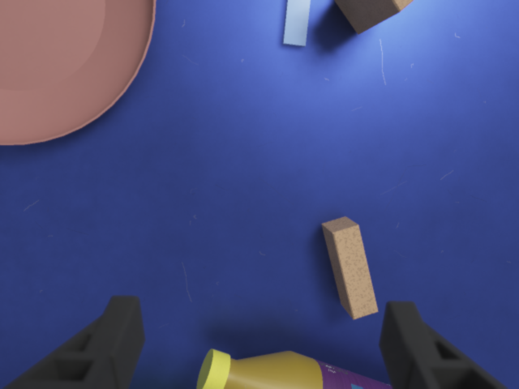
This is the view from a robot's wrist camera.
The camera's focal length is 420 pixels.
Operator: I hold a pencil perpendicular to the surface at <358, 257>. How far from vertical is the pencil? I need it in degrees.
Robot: approx. 0°
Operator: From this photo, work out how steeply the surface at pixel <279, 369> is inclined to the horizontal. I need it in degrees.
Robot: approx. 70°
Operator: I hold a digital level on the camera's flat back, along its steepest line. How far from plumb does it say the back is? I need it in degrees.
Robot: approx. 77°
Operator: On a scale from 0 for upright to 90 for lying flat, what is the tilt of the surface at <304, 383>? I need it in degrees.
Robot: approx. 38°
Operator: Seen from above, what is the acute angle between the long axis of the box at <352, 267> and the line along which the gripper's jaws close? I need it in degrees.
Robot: approx. 74°
